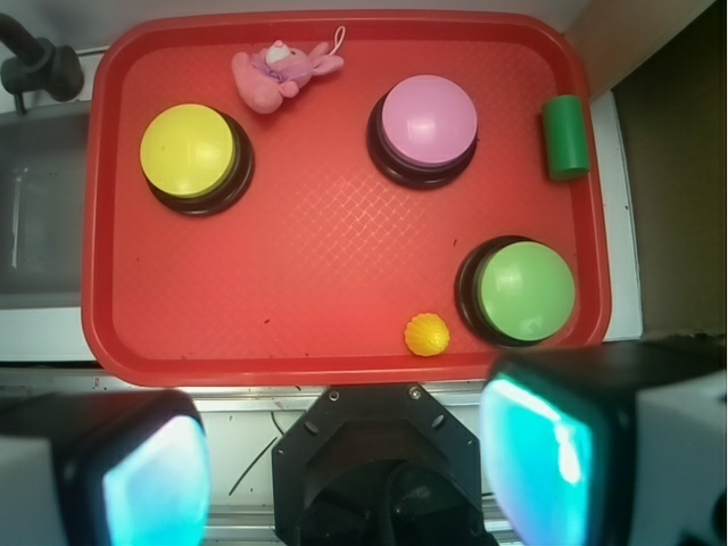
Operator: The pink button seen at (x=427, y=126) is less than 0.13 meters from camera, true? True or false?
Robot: false
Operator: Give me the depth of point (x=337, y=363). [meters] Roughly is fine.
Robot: I'd estimate 0.29 meters.
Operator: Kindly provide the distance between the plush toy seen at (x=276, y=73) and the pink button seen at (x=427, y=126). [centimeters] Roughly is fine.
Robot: The distance is about 12 centimeters.
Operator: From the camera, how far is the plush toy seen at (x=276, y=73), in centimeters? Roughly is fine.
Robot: Roughly 28 centimeters from the viewpoint.
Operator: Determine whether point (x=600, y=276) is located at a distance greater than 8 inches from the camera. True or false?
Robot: true
